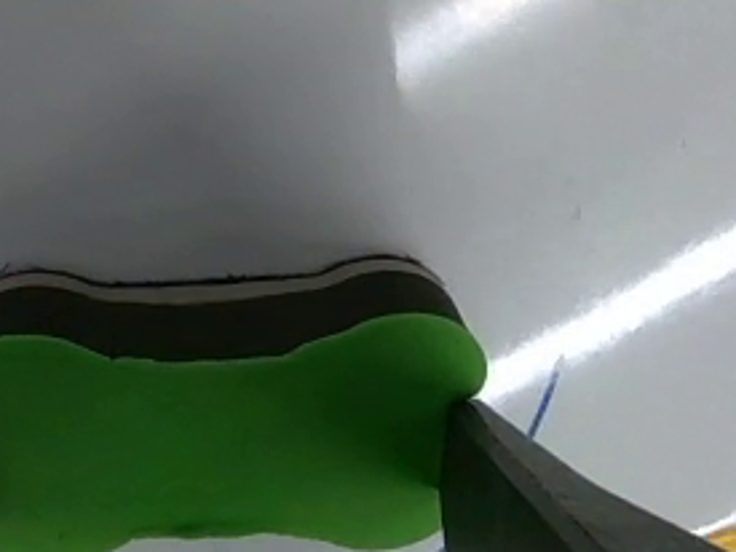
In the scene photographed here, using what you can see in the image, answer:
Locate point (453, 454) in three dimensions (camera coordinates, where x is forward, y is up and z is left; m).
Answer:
(0.142, -0.024, -0.011)

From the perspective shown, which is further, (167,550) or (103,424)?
(167,550)

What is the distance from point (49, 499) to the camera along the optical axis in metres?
0.138

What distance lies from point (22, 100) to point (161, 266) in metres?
0.030

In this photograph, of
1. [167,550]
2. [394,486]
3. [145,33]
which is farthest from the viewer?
[167,550]

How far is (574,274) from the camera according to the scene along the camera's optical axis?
158 mm

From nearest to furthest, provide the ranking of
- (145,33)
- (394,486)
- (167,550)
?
(145,33) → (394,486) → (167,550)

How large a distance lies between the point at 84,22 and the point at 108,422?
0.167 ft

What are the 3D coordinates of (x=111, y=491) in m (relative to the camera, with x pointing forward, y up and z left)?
(0.140, -0.029, 0.035)

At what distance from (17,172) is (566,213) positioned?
7.6cm

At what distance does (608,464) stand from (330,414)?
60 mm

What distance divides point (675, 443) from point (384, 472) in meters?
0.058

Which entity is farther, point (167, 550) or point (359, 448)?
point (167, 550)

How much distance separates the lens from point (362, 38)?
0.134m

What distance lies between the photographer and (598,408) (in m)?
0.172

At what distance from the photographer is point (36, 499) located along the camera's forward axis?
0.138 m

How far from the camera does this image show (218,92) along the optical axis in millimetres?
133

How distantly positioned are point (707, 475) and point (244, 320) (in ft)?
0.295

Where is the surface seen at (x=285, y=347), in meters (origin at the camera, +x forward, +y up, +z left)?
(0.136, -0.009, 0.011)

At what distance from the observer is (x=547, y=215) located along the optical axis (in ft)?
0.499

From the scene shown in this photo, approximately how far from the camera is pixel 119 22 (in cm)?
12.6

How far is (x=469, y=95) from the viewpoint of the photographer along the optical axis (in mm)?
141
